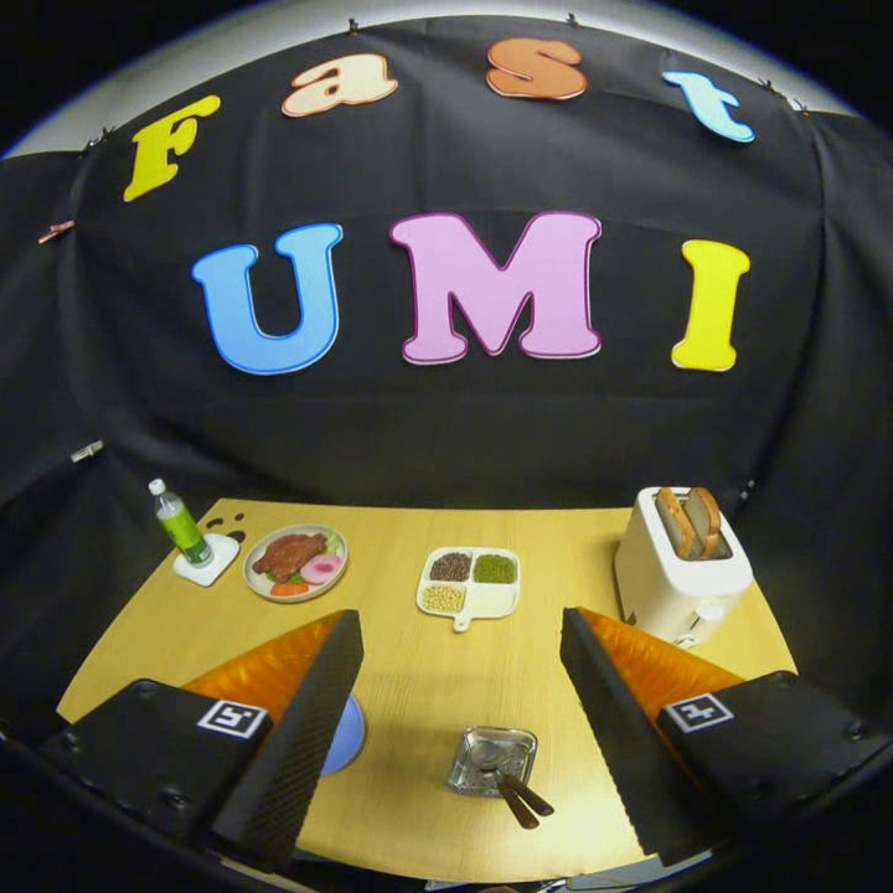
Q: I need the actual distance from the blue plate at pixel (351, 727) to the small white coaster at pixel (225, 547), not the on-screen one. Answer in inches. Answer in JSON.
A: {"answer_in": 20.8}
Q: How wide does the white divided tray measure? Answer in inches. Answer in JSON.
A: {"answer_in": 6.3}
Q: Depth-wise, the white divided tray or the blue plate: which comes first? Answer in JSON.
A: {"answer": "blue plate"}
